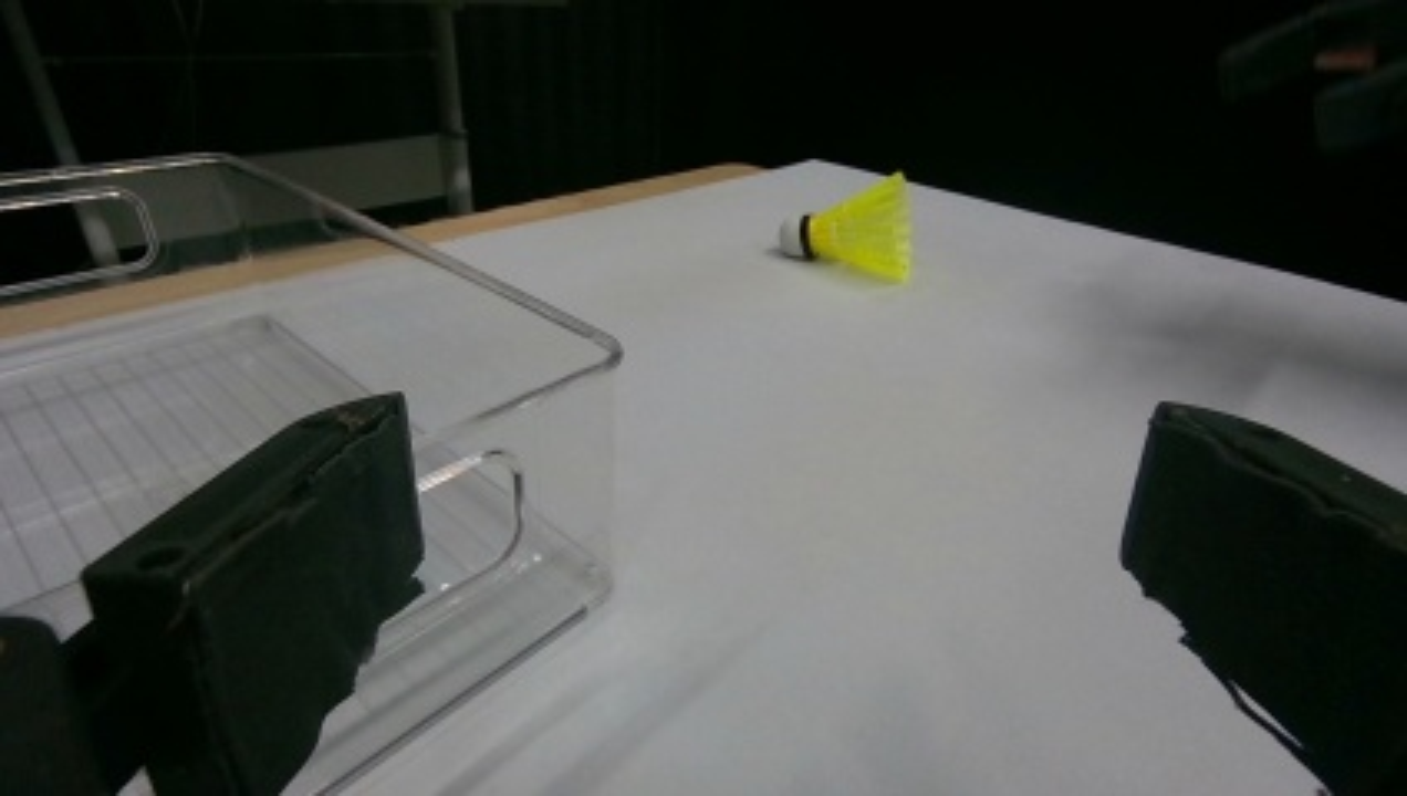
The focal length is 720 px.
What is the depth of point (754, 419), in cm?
29.7
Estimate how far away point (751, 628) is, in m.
0.20
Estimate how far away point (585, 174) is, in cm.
224.4
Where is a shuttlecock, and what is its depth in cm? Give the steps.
Pixel: (854, 227)
Edge pixels: (781, 228), (910, 228)
Span in the image = 910 - 781 = 129 px
Real span ≈ 8.0 cm
Distance = focal length · real span / span in the image = 720 · 8.0 / 129 = 44.7 cm
